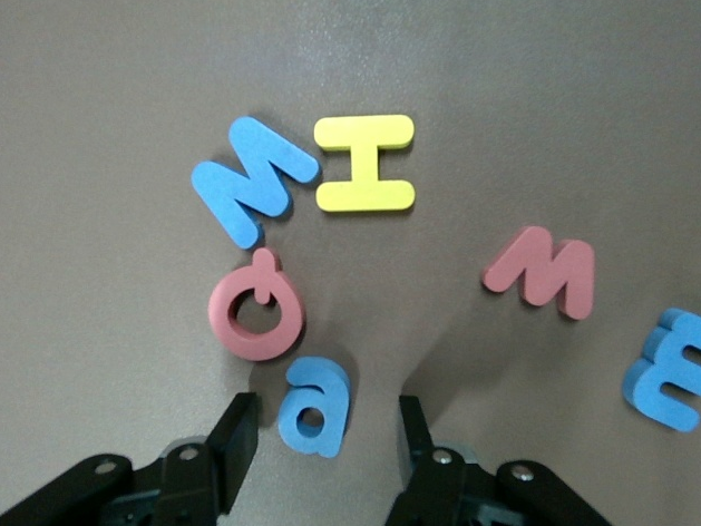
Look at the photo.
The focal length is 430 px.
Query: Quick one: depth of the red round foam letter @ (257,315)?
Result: About 15.4 centimetres.
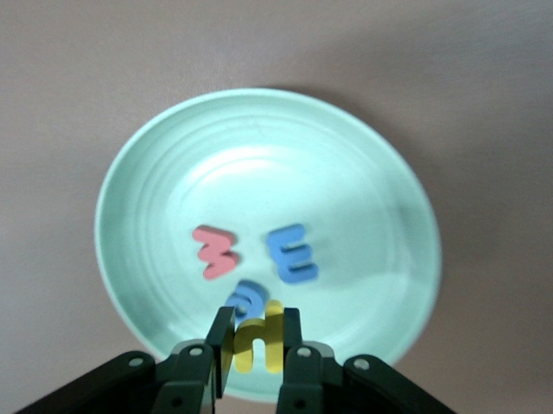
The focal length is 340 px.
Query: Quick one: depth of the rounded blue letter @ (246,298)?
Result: About 22.2 centimetres.
